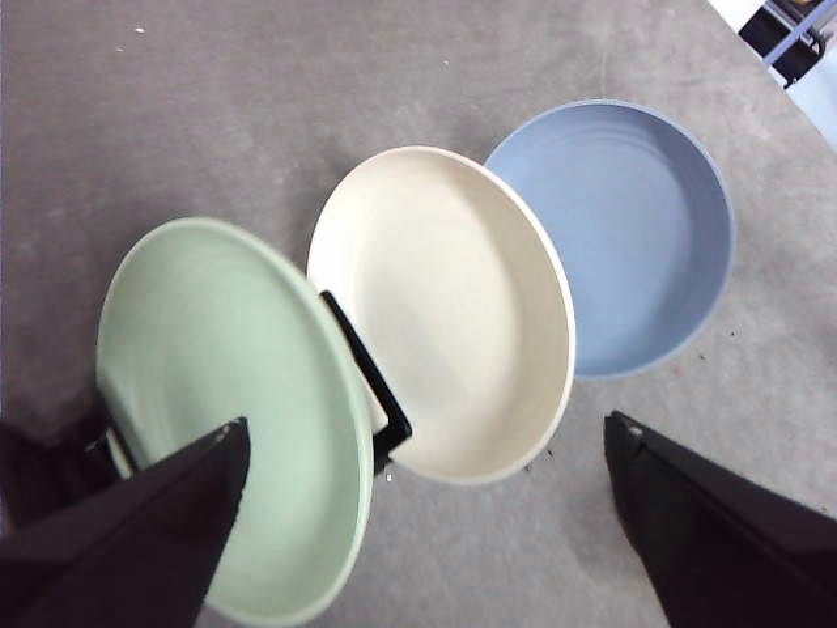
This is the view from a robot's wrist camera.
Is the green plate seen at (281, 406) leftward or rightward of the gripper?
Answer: Left for the green plate seen at (281, 406).
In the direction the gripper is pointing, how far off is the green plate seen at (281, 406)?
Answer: Roughly 14.8 centimetres.
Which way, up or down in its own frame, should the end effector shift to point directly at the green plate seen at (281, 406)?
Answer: The gripper should go down.
